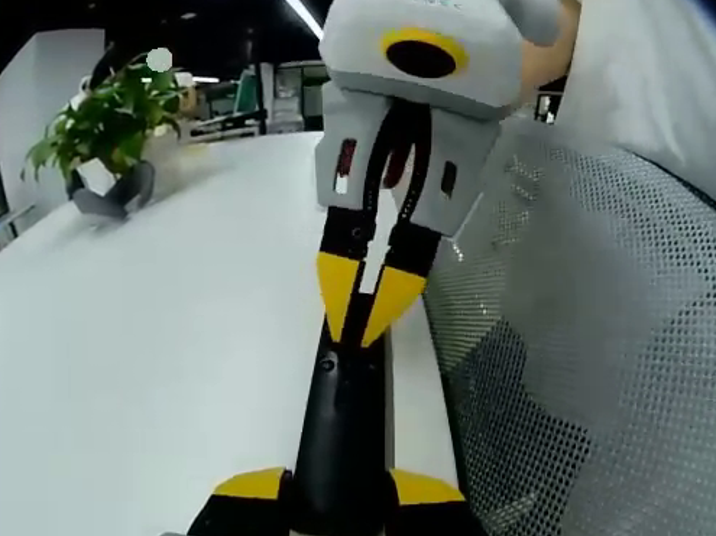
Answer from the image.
Give the depth of the surface at [268, 363] relative to the camera. -> approx. 17.1 cm
What distance is the white table at pixel [123, 366] from the camera at? -> approx. 15.7 cm
Determine whether the long black remote control at pixel [337, 424] is located at a distance greater than 6 cm from the camera. -> yep
Next: the surface at [514, 161] or the surface at [501, 454], which is closer to the camera? -> the surface at [501, 454]
Does the surface at [423, 150] fall at a range of less than 30 cm from the camera? -> yep
